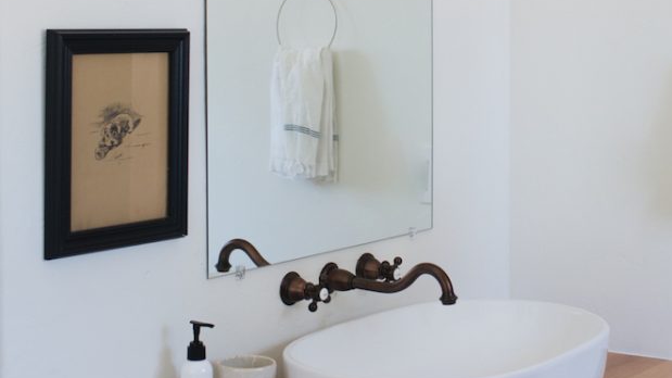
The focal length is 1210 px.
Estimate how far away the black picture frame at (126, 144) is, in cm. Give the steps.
Edge pixels: (113, 29), (113, 250)
Real size ≈ 31.1 cm
Size in the image = 250 - 29 = 221 px
Depth = focal length * real size / size in the image = 1210 * 31.1 / 221 = 170.3 cm
